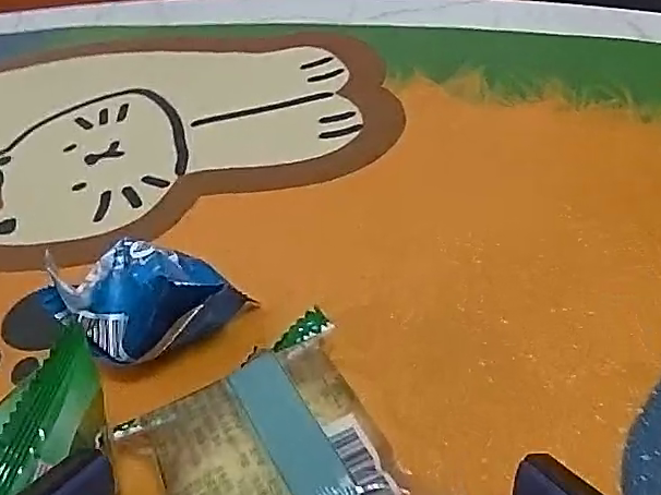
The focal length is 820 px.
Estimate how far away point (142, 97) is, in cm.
37.2
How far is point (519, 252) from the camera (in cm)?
23.3
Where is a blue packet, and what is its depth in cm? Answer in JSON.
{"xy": [143, 299], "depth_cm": 21.4}
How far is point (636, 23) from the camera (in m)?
0.319
